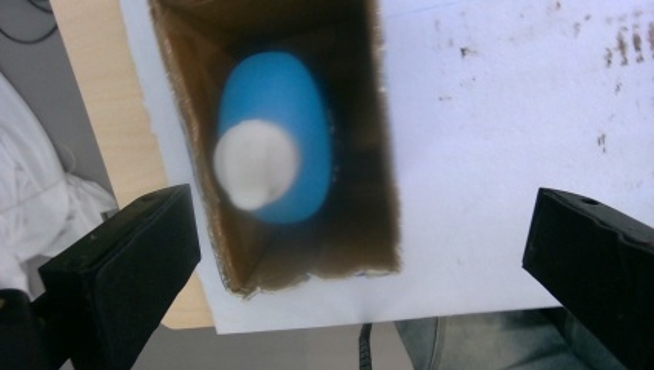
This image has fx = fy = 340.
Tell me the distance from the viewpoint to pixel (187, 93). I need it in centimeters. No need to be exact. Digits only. 16
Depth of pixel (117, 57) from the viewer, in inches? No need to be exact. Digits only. 13
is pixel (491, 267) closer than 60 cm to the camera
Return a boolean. true
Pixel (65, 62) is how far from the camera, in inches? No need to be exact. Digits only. 41
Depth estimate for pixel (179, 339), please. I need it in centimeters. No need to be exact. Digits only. 124
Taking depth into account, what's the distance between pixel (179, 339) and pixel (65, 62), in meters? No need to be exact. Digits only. 1.02
